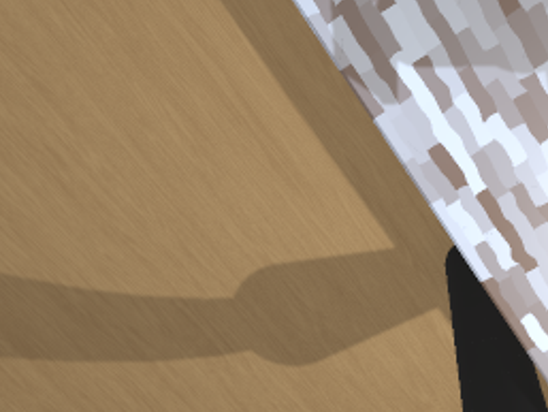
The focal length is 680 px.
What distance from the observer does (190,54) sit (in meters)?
1.018

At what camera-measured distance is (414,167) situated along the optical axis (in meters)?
0.371

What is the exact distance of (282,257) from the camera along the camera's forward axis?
1.095 metres

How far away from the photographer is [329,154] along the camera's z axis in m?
1.027

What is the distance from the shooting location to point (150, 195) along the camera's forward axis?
109.9 cm

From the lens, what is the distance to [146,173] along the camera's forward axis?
42.86 inches

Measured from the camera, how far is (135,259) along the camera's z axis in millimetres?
1140
